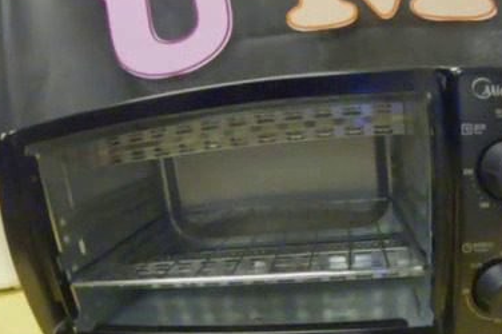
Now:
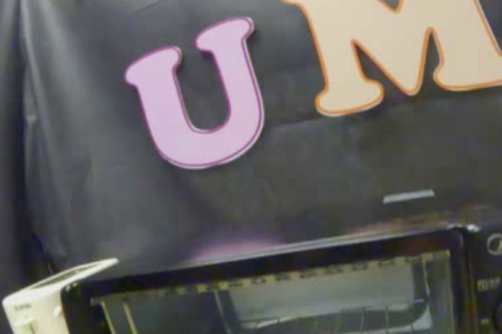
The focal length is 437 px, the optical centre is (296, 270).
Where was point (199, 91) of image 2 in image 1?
[168, 4]
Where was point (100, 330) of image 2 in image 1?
[31, 186]
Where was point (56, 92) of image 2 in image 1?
[23, 7]
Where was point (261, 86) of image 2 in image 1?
[232, 0]
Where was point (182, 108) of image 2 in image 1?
[148, 20]
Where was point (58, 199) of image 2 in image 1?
[8, 114]
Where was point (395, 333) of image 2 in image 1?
[357, 230]
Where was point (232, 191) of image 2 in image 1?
hidden
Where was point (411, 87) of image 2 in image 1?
[386, 11]
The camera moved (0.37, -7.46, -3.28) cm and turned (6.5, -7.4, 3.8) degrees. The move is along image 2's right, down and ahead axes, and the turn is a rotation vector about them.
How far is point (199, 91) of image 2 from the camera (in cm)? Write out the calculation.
Match in image 1: (168, 4)
Lens distortion: too large to triangulate
Depth ≈ 73.6 cm
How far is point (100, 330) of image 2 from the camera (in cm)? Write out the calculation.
Match in image 1: (31, 186)
Lens distortion: too large to triangulate
Depth ≈ 30.0 cm
